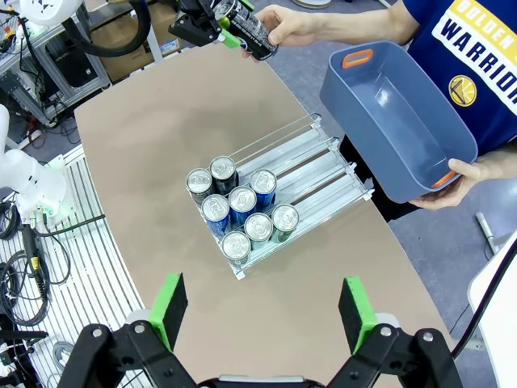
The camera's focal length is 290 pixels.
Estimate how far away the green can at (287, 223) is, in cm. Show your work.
True span ≈ 4.4 cm
Endpoints: (273, 223), (297, 224)
Span in the image = √((297 - 273)² + (224 - 223)²) = 24 px
Distance = focal length × true span / span in the image = 290 × 4.4 / 24 = 53.2 cm
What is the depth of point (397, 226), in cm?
163.7
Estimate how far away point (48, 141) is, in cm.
167.5
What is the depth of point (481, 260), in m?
1.58
